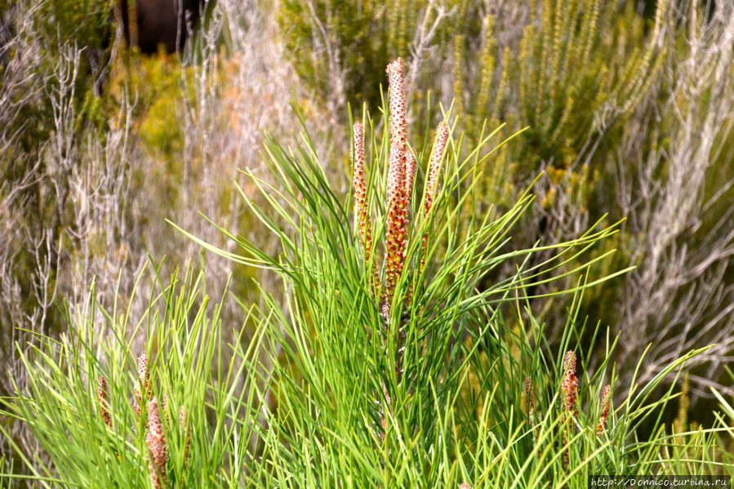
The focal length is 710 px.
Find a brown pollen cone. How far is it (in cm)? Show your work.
Pixel: (104, 401)
Edge pixels: (100, 375), (108, 426)
Size in the image = sqrt((108 - 100)^2 + (426 - 375)^2) = 52 px
Real size ≈ 3.8 cm
Distance = focal length * real size / size in the image = 710 * 3.8 / 52 = 51.9 cm
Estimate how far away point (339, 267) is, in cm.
50.7
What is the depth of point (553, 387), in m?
0.588
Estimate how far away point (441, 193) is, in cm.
50.3
